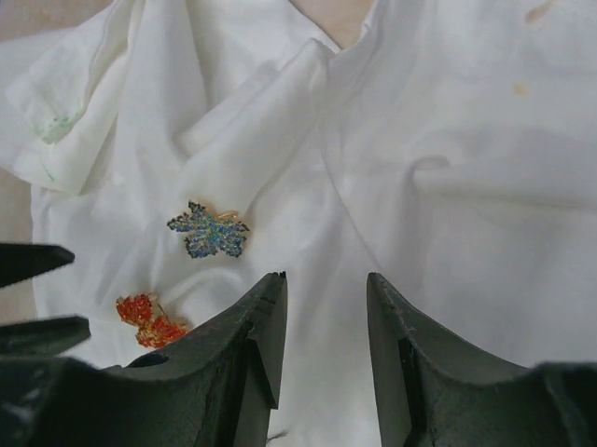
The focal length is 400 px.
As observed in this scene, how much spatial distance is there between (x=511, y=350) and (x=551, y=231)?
50mm

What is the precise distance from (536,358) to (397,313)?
0.284ft

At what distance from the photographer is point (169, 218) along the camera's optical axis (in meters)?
0.218

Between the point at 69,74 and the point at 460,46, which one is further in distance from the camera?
the point at 69,74

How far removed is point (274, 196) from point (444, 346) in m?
0.155

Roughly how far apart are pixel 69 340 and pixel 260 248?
0.315ft

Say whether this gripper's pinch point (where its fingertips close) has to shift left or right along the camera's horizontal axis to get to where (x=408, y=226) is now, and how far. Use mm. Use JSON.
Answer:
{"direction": "right", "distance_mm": 41}

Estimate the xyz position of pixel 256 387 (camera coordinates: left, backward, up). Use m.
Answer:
(0.009, -0.091, -0.037)

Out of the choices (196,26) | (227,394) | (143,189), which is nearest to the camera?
(227,394)

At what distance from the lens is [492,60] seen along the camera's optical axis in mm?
172

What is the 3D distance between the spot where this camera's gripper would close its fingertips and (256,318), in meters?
0.053

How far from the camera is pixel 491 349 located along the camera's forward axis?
0.156 metres

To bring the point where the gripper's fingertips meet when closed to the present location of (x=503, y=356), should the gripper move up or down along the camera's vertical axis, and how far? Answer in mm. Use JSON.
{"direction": "down", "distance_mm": 32}

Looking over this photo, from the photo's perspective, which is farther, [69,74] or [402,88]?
[69,74]

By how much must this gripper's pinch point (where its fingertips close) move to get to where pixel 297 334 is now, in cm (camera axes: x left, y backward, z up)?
(1.0, -6.2, -3.6)

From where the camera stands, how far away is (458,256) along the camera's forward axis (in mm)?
169

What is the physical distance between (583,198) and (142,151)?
0.736ft

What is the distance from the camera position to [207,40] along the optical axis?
28.8cm

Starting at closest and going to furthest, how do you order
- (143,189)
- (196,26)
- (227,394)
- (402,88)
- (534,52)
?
(227,394), (534,52), (402,88), (143,189), (196,26)

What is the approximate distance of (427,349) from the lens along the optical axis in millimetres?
77

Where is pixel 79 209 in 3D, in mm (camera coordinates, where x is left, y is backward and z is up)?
(168, -326, 11)

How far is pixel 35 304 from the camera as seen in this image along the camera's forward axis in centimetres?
34.3

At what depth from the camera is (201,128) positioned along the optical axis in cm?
23.3

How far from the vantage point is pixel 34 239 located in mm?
360

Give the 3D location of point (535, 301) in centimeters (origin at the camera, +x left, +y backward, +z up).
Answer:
(-9.3, -14.9, -3.1)

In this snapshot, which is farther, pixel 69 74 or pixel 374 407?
pixel 69 74

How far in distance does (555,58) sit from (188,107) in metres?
0.189
